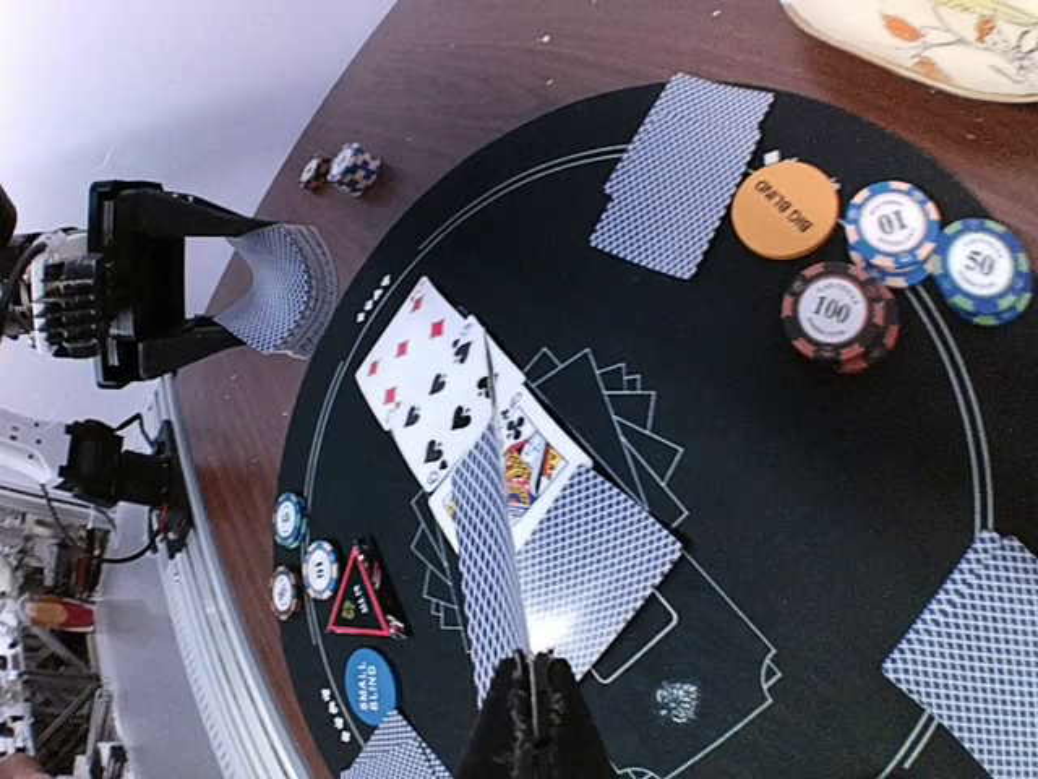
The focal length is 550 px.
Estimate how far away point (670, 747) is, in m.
0.182
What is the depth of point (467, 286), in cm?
32.3
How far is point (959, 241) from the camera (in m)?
0.160
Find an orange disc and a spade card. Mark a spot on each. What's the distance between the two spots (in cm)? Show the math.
Orange disc: at (787, 203), depth: about 21.1 cm
Spade card: at (438, 426), depth: about 30.1 cm
Difference in the image plane: about 19.0 cm
Depth difference = 30.1 - 21.1 = 9.0 cm
Straight-line distance = sqrt(difference in the image plane^2 + depth difference^2) = sqrt(19.0^2 + 9.0^2) = 21.0 cm
